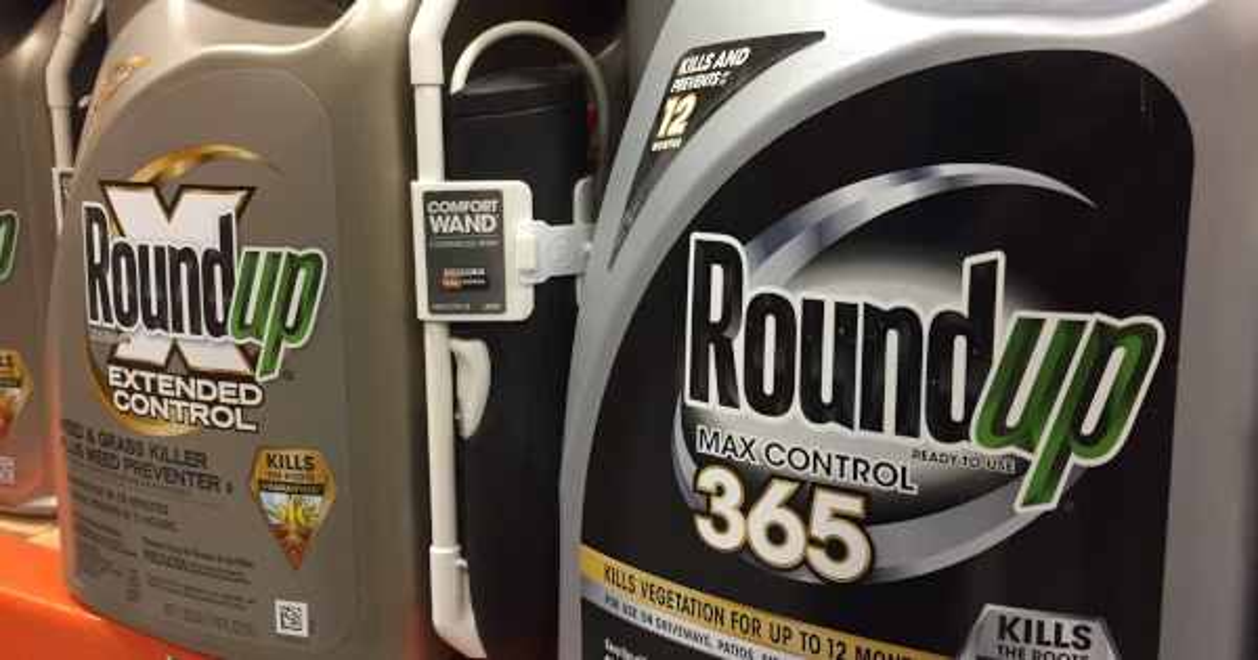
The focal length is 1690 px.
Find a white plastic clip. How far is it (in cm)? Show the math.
Position in the image: (556, 242)
Edges: (523, 279), (592, 183)
Size in pixels = √((592 − 523)² + (279 − 183)²) = 118 px
True size ≈ 3.9 cm
Depth = focal length × true size ÷ size in pixels = 1690 × 3.9 ÷ 118 = 55.9 cm
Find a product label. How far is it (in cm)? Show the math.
Position in the image: (701, 105)
Edges: (611, 262), (806, 32)
Size in pixels = √((806 − 611)² + (262 − 32)²) = 302 px
True size ≈ 8.9 cm
Depth = focal length × true size ÷ size in pixels = 1690 × 8.9 ÷ 302 = 49.8 cm
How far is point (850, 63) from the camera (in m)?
0.464
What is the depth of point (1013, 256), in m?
0.451
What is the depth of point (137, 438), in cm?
58.7
